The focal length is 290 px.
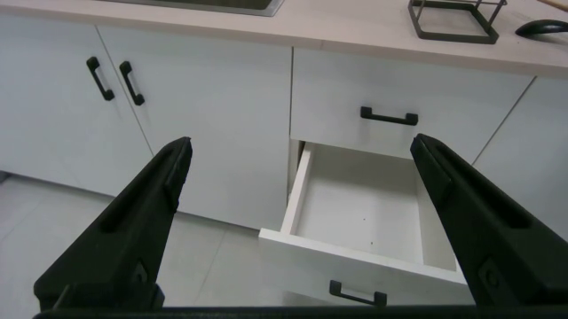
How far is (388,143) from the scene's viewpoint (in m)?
0.58

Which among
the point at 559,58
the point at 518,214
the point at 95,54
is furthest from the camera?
the point at 95,54

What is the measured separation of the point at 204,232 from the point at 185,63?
26.05 inches

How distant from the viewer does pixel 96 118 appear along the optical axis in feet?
2.41

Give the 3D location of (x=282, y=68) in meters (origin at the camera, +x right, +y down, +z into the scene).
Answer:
(-0.002, -0.168, 0.514)

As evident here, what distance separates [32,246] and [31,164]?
0.972 feet

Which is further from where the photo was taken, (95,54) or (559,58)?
(95,54)

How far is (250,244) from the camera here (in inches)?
39.48

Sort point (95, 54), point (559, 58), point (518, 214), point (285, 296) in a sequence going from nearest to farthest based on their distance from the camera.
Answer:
point (518, 214)
point (559, 58)
point (95, 54)
point (285, 296)

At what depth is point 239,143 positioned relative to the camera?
2.216 feet

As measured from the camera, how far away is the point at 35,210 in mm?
1103

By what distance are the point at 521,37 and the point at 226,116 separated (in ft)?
1.79

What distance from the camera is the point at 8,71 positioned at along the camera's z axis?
0.69 m

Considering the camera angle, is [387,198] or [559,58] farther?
[387,198]

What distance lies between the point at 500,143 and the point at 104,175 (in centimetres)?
106.1

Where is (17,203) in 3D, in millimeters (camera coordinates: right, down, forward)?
(-1058, 165, 1124)

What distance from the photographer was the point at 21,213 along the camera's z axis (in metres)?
1.09

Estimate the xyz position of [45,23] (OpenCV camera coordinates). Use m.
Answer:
(-0.473, -0.276, 0.565)

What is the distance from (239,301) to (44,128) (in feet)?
2.53

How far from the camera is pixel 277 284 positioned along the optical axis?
55.8cm

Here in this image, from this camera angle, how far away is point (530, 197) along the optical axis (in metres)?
0.59

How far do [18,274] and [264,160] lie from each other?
3.159ft

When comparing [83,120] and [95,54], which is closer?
[95,54]
